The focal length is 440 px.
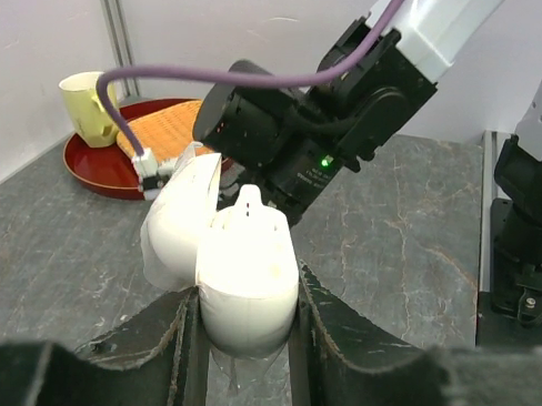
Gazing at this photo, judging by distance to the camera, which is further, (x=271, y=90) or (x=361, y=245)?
(x=361, y=245)

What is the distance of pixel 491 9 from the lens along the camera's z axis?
0.982ft

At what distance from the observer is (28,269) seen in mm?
526

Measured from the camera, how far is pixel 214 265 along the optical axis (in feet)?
0.333

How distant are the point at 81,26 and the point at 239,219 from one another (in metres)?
0.846

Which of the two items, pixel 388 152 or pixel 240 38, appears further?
pixel 240 38

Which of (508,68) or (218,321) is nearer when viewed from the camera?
(218,321)

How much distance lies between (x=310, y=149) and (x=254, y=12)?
1.761 ft

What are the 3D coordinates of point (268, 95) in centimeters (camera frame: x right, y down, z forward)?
(-0.2, -7.5, 30.8)

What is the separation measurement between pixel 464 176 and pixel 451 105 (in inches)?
6.41

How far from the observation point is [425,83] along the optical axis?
1.028 ft

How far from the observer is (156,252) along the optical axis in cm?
10.4

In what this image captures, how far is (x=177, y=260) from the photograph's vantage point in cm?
10.3

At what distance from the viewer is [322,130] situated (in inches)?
12.65

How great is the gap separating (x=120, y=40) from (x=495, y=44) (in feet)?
2.300

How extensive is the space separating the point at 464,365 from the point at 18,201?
0.723 metres

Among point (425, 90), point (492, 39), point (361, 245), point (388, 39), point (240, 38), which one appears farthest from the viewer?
point (240, 38)

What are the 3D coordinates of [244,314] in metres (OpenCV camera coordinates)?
(-0.006, 0.025, 0.095)

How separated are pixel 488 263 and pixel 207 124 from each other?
14.97 inches

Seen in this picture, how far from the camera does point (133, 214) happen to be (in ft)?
1.987

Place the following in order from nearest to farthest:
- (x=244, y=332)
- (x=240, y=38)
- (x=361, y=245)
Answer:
(x=244, y=332) → (x=361, y=245) → (x=240, y=38)

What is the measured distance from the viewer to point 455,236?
552 millimetres

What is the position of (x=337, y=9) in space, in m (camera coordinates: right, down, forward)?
(0.109, -0.320, 0.727)
